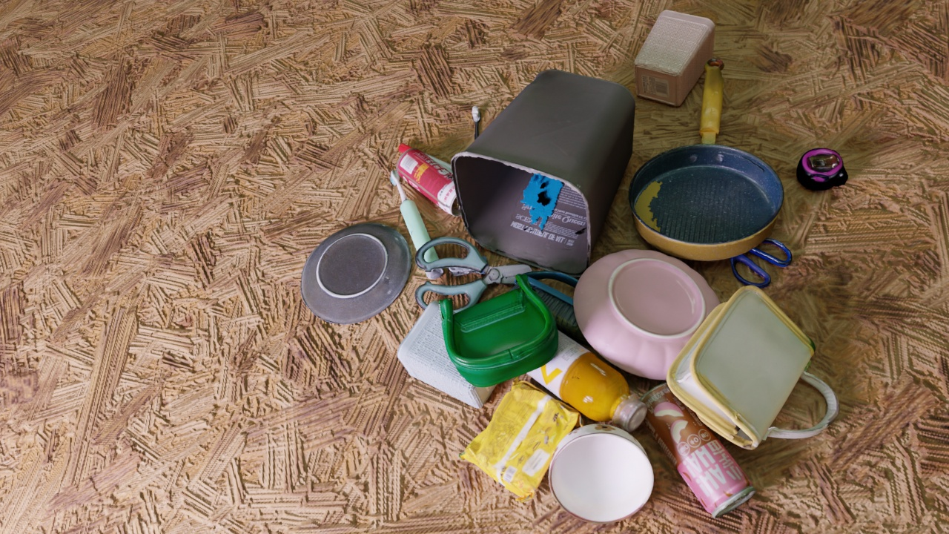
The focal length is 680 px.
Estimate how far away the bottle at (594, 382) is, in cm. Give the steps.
Edges: (552, 358), (641, 423)
True size ≈ 13.3 cm
Size in pixels = √((641 - 552)² + (423 - 358)²) = 110 px
Depth = focal length · true size / size in pixels = 680 · 13.3 / 110 = 82.2 cm
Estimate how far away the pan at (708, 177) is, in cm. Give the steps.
Edges: (709, 60), (708, 261)
True size ≈ 28.3 cm
Size in pixels = √((709 - 708)² + (261 - 60)²) = 201 px
Depth = focal length · true size / size in pixels = 680 · 28.3 / 201 = 95.7 cm
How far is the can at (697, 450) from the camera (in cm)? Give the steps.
Edges: (649, 390), (737, 507)
True size ≈ 16.5 cm
Size in pixels = √((737 - 649)² + (507 - 390)²) = 146 px
Depth = focal length · true size / size in pixels = 680 · 16.5 / 146 = 76.8 cm
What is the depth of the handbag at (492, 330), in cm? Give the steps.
Edges: (446, 350), (552, 316)
True size ≈ 13.2 cm
Size in pixels = √((552 - 446)² + (350 - 316)²) = 111 px
Depth = focal length · true size / size in pixels = 680 · 13.2 / 111 = 80.9 cm
